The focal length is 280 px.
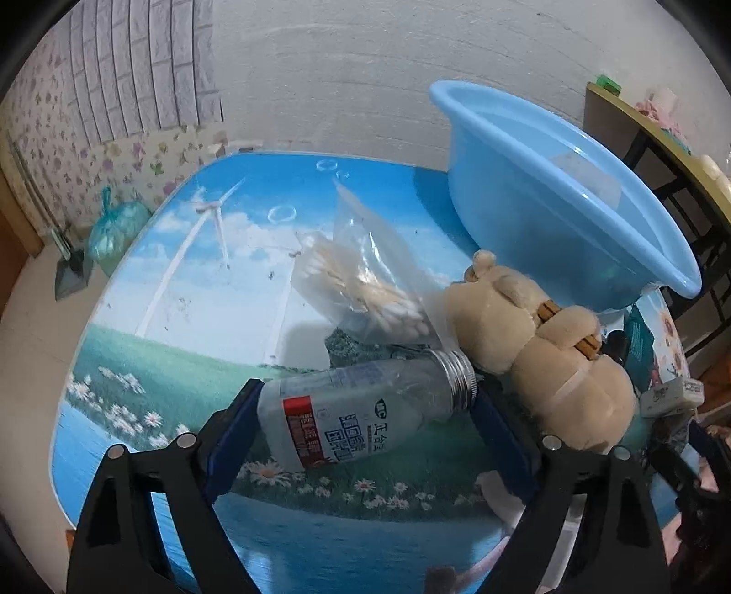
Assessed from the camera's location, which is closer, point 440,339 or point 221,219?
point 440,339

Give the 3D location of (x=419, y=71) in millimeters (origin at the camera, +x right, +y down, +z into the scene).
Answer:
(114, -513, 445)

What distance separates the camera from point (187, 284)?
149 mm

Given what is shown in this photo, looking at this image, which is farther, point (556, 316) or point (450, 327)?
point (450, 327)

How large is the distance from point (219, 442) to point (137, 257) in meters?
0.176

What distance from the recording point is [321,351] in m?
0.137

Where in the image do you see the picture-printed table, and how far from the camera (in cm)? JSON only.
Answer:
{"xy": [183, 320], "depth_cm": 13.6}

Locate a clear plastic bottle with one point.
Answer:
(366, 411)

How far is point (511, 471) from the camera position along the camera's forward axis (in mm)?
67

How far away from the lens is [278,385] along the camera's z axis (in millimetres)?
99

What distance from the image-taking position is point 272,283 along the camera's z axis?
0.156 meters

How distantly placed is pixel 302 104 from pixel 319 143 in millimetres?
118

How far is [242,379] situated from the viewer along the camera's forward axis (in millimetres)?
123

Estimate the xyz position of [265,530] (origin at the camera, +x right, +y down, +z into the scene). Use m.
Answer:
(-0.044, 0.096, 0.086)

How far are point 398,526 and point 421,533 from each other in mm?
11

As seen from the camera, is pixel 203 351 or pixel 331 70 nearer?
pixel 203 351

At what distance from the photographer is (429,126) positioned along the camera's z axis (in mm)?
564

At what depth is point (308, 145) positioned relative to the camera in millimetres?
621

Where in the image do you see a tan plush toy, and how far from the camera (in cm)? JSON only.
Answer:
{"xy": [548, 357], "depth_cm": 8.5}

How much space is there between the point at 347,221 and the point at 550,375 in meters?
0.100
